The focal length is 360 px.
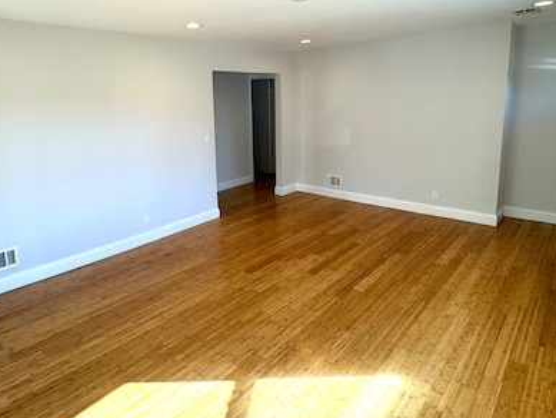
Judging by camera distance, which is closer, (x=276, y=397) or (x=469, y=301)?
(x=276, y=397)

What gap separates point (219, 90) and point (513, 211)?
15.6ft

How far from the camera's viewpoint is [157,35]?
373cm

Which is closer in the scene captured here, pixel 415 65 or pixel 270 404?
pixel 270 404

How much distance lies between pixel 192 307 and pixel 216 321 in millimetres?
291

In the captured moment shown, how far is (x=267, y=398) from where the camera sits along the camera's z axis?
2.24 metres

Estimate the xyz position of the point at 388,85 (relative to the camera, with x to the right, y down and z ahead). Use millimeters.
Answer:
(1527, -1787, 5116)

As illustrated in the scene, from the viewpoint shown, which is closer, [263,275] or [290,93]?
[263,275]

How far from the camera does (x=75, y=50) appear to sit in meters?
3.15

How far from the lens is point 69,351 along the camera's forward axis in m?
2.54

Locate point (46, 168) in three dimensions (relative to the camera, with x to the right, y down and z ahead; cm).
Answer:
(-222, -40, 323)

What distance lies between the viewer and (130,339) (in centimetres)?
268

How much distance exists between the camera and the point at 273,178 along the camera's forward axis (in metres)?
7.47

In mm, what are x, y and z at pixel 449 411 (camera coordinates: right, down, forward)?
(892, 1048, 2237)

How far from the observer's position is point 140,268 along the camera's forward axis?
369cm

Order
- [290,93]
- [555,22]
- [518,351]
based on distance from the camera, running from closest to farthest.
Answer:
[518,351]
[555,22]
[290,93]

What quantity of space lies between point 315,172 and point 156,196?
2949 millimetres

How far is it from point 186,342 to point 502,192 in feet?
14.4

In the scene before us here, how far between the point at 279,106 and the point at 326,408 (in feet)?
15.2

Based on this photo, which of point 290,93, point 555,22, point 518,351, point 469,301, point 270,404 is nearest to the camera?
point 270,404

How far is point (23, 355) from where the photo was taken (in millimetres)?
2471

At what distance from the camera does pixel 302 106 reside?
19.9 ft

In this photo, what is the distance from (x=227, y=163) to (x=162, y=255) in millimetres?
3073
